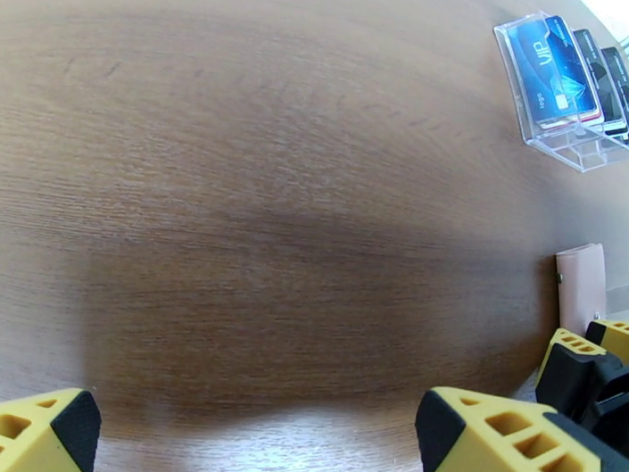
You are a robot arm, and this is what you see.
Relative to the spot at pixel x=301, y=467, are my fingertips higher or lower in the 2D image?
higher
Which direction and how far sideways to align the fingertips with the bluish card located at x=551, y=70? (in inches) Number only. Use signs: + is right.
7.8
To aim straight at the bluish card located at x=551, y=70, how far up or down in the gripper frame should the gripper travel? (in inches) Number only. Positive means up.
3.8
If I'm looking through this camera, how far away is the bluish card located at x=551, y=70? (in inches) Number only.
7.2
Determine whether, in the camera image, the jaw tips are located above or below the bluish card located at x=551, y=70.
below
